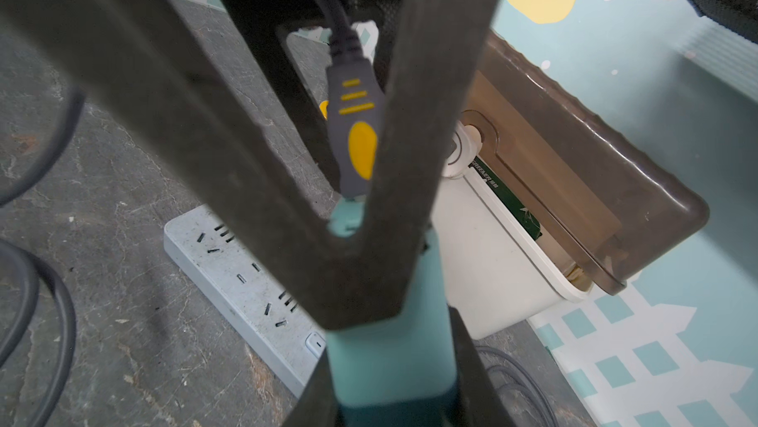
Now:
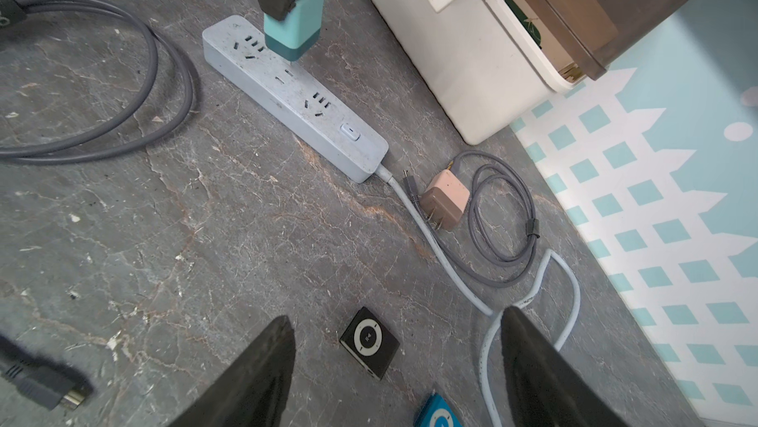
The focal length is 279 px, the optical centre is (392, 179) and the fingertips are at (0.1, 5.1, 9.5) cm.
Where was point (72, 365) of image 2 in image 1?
out of view
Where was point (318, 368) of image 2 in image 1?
out of view
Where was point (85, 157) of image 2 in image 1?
out of view
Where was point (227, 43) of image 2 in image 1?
[191, 235]
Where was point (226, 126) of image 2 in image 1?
[157, 339]
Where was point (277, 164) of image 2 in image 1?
[209, 398]
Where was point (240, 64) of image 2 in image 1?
[197, 260]
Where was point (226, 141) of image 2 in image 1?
[147, 365]
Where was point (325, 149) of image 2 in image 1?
[281, 371]
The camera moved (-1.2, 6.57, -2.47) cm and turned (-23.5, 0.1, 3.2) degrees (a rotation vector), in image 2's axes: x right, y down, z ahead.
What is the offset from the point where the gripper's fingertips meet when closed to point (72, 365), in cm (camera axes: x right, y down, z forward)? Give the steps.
Same point in image 1: out of view, so can't triangulate
Depth by eye ≈ 14.4 cm
Right of the camera ≈ -16.5 cm
Down from the camera ≈ 9.0 cm
Offset = (right, down, depth) − fingertips = (-16.5, 9.0, 14.4) − (0.1, 5.1, 9.5) = (-16.6, 3.9, 4.9) cm
Between the fingers? no
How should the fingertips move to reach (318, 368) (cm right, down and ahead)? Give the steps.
Same point in image 1: out of view, so can't triangulate
Depth by eye ≈ 19.7 cm
Right of the camera ≈ -5.2 cm
Down from the camera ≈ 12.5 cm
Offset = (right, down, depth) − fingertips = (-5.2, 12.5, 19.7) − (0.1, 5.1, 9.5) = (-5.3, 7.4, 10.2) cm
Between the fingers? no
